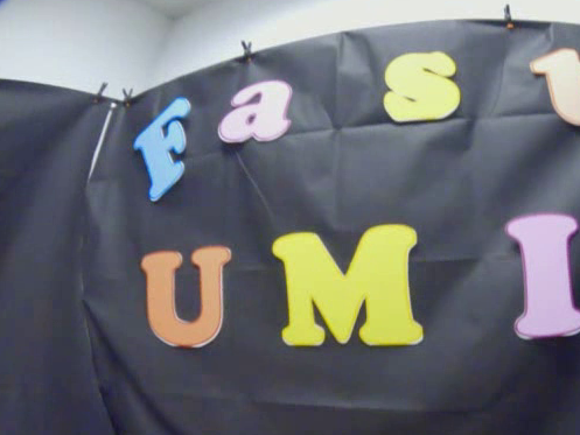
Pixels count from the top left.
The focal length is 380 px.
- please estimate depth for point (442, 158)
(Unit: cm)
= 83.0
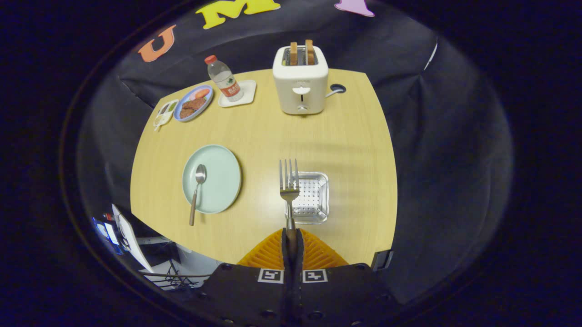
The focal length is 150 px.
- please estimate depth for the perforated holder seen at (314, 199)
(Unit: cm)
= 33.9
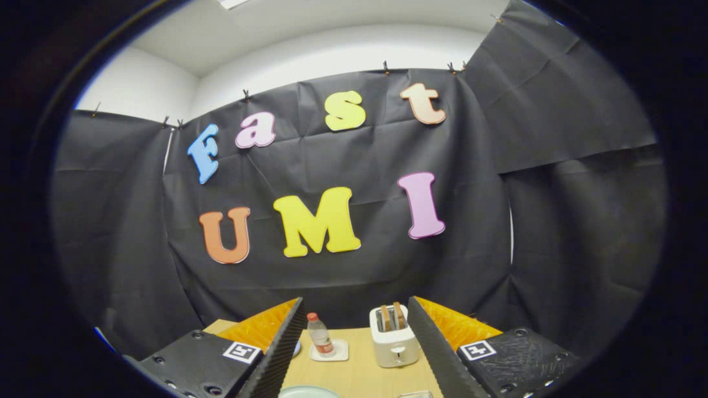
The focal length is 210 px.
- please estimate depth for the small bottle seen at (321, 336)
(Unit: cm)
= 48.5
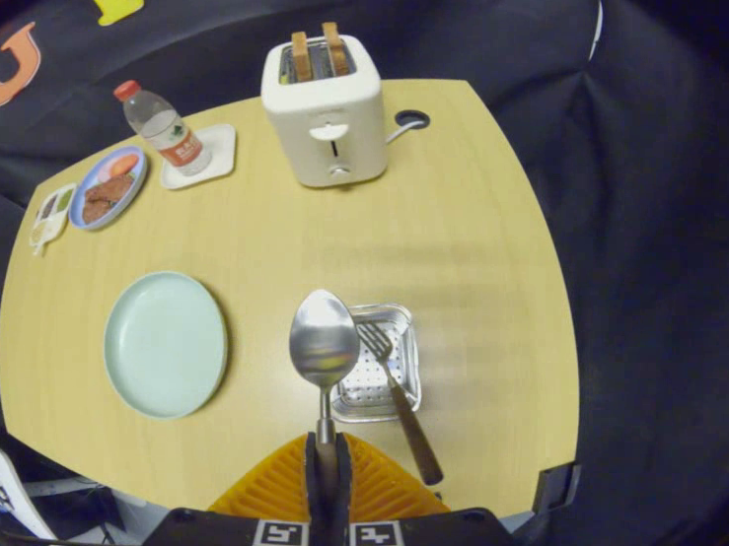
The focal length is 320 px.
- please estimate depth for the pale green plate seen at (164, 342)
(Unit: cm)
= 34.5
